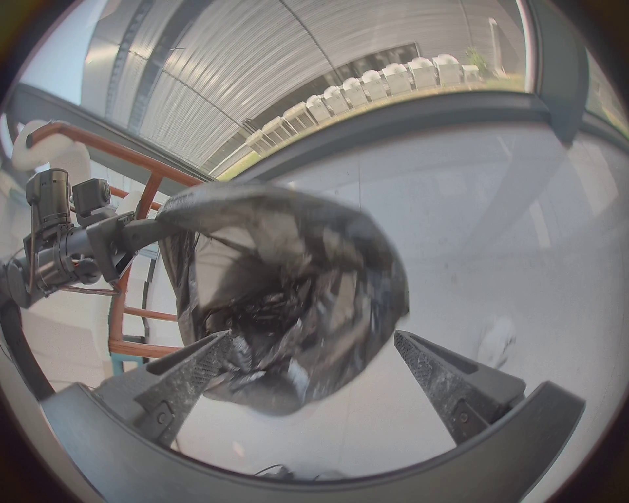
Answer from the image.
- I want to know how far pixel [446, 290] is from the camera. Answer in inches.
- 10.5 in
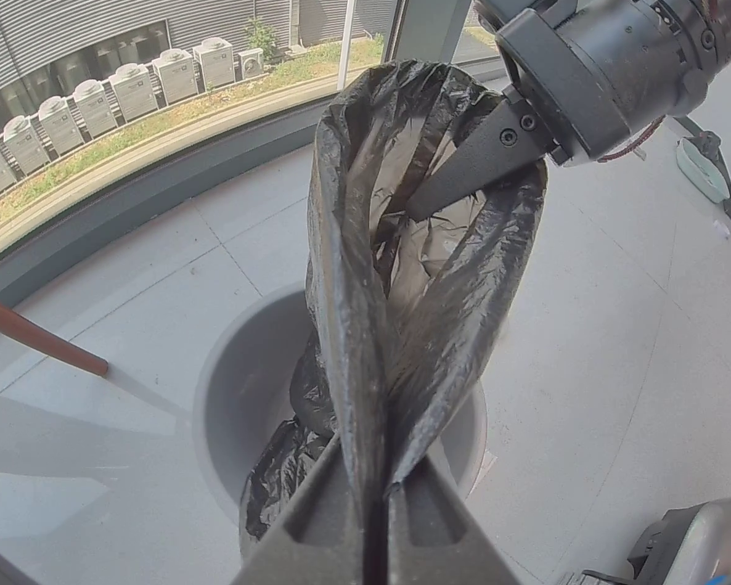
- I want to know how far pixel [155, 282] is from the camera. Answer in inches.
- 19.5 in
